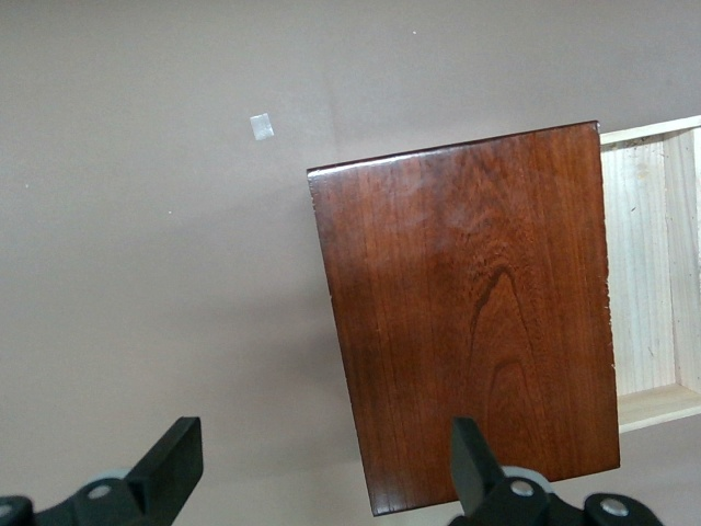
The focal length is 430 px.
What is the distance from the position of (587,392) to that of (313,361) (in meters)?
0.344

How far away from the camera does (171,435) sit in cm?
13.6

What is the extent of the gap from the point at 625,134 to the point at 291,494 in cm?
63.3

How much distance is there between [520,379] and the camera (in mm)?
400

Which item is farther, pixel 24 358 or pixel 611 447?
pixel 24 358

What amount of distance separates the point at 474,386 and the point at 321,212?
0.709ft

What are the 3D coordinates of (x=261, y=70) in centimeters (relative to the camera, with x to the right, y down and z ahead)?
(-11.7, -24.9, 53.4)

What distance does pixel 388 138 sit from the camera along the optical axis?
1.828 ft

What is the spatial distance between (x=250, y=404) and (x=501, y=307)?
0.394 metres

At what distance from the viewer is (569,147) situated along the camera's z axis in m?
0.365

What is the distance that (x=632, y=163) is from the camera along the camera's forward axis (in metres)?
0.465

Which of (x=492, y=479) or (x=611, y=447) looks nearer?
(x=492, y=479)

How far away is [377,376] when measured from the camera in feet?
1.285

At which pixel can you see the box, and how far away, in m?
(471, 307), 0.385 m

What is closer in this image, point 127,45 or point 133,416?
point 127,45

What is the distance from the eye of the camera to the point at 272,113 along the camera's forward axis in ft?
1.783

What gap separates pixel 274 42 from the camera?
0.529m

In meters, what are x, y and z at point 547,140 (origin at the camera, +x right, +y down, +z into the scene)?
(0.166, -0.109, 0.362)
